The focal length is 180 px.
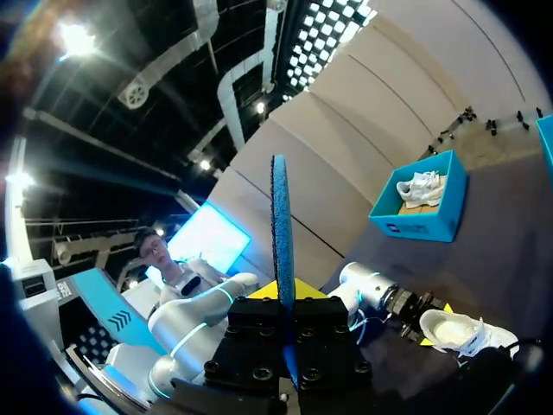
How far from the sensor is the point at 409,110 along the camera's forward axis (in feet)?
5.735

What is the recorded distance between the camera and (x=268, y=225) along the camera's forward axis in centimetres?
197.7

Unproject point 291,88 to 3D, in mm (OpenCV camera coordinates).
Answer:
(83, -3939, 4828)

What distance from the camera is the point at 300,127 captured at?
1.817 m

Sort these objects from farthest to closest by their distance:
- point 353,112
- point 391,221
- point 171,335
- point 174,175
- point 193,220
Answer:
point 174,175 → point 353,112 → point 193,220 → point 391,221 → point 171,335

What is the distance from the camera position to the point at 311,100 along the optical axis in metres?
1.966

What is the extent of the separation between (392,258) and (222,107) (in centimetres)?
563.7

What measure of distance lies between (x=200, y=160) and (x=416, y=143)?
5847 mm

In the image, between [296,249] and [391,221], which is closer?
[391,221]

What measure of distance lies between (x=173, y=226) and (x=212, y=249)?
5.283m

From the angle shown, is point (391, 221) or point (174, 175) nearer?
point (391, 221)

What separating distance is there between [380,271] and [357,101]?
2.147m

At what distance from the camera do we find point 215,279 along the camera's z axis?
0.921 metres

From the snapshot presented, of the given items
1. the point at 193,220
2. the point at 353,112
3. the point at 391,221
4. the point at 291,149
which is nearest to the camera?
the point at 391,221

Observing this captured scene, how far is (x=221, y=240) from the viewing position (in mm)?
1746

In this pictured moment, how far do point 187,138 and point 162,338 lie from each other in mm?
5637

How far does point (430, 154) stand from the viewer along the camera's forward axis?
191.2 centimetres

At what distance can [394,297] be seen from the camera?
36.4 centimetres

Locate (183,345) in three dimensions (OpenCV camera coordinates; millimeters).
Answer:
(-206, 260, 240)

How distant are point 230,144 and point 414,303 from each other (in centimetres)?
641.7

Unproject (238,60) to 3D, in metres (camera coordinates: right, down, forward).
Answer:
(-1.348, -4.011, 3.433)

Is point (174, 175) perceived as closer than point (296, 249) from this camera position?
No

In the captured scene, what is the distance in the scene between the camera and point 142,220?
4.534 meters
